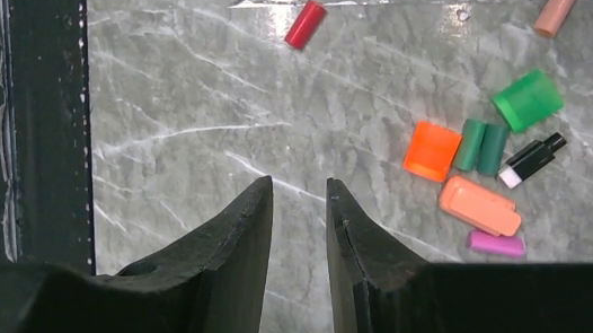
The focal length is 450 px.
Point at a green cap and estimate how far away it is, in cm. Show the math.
Position in the image: (531, 99)
Opposite edges: (503, 117), (554, 84)
Size in the image = sqrt((554 - 503)^2 + (117 - 84)^2) = 61 px
Real size ≈ 3.3 cm
Distance from the camera = focal length * real size / size in the image = 450 * 3.3 / 61 = 24.3 cm
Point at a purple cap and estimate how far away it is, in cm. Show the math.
Position in the image: (483, 243)
Opposite edges: (468, 239), (525, 249)
Size in the image = sqrt((525 - 468)^2 + (249 - 239)^2) = 58 px
Real size ≈ 3.3 cm
Distance from the camera = focal length * real size / size in the image = 450 * 3.3 / 58 = 25.6 cm
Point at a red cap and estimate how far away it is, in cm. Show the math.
Position in the image: (312, 12)
Opposite edges: (291, 45), (319, 3)
Size in the image = sqrt((319 - 291)^2 + (45 - 3)^2) = 50 px
Real size ≈ 3.1 cm
Distance from the camera = focal length * real size / size in the image = 450 * 3.1 / 50 = 27.9 cm
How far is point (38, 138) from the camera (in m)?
0.325
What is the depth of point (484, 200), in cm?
25.8
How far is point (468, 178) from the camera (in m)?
0.272
